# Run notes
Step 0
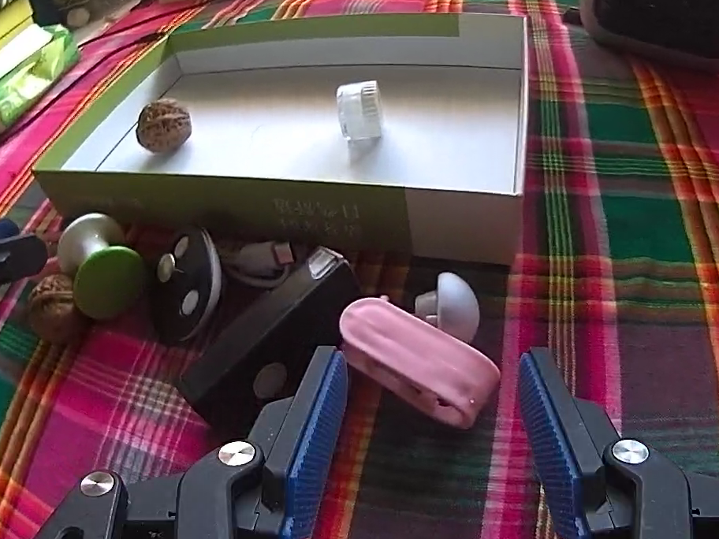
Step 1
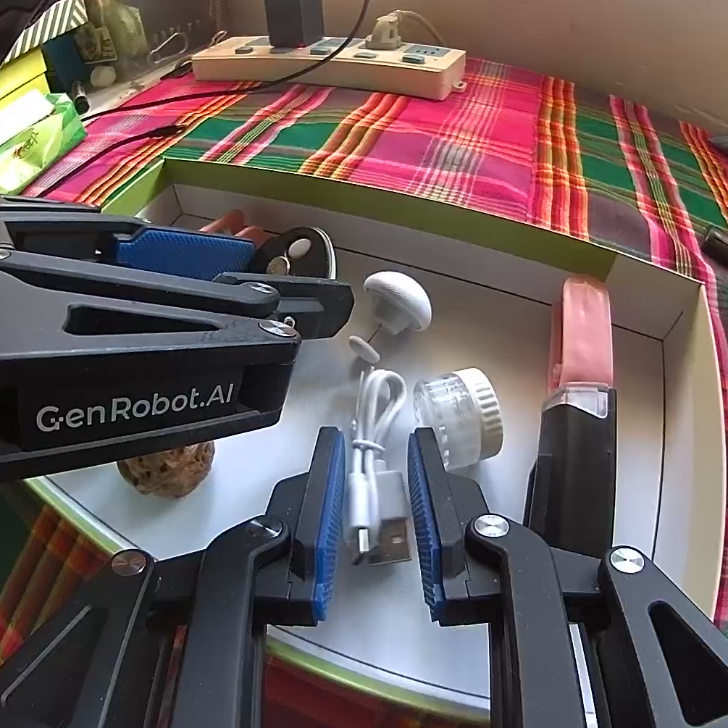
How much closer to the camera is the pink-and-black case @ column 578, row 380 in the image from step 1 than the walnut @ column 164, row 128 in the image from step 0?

4 inches

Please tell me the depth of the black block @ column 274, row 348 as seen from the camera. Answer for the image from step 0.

5 inches

